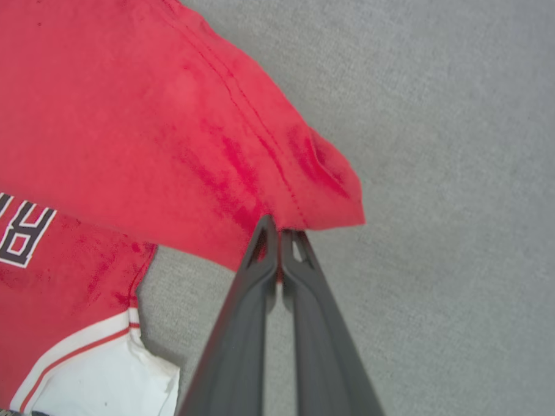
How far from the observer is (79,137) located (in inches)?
7.33

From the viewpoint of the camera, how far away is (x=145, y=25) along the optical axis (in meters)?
0.187

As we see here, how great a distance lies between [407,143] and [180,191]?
0.530 feet

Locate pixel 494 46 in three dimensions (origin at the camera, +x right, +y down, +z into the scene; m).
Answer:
(0.168, -0.125, 0.224)

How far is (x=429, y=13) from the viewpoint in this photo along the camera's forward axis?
218 millimetres

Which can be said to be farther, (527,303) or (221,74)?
(527,303)

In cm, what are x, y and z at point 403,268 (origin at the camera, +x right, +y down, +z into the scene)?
(9.3, 4.5, 22.1)

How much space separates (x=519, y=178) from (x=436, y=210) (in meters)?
0.075

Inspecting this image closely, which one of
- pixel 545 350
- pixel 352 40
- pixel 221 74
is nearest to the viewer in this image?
pixel 221 74

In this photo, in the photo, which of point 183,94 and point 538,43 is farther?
point 538,43

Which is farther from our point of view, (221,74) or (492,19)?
(492,19)

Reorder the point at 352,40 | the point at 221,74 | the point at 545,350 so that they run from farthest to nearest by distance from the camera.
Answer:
the point at 545,350 > the point at 352,40 > the point at 221,74

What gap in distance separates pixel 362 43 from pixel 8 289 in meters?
0.307

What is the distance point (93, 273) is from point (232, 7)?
21.0 centimetres

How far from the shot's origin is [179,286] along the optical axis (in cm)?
21.2

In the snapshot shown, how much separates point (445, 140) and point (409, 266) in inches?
3.81

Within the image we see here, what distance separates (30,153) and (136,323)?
0.133m

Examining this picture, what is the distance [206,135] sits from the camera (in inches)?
6.87

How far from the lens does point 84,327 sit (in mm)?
202

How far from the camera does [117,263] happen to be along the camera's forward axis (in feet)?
0.676

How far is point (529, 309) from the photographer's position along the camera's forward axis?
9.16 inches

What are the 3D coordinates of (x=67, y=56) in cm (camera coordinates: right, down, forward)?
(-13.6, -9.8, 18.6)

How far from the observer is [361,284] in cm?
21.9
